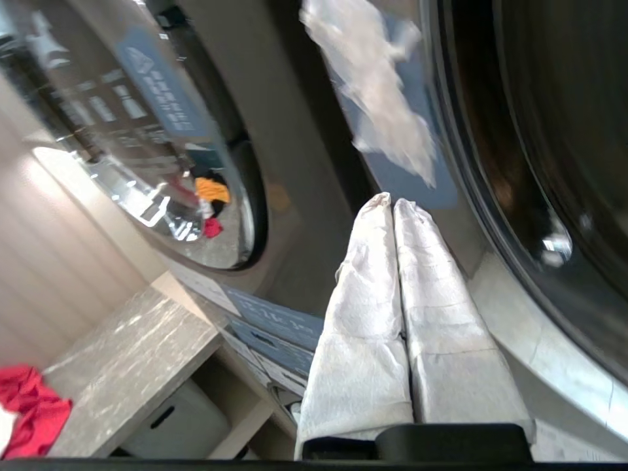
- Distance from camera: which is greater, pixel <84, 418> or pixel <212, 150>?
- Pixel <84, 418>
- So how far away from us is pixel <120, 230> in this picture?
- Around 1.54 m
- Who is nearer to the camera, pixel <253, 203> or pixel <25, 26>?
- Pixel <253, 203>
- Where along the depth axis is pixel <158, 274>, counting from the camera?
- Around 1.64 m
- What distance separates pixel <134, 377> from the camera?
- Around 1.27 m
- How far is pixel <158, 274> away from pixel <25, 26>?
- Around 1.20 m
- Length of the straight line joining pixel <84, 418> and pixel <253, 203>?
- Around 1.10 m
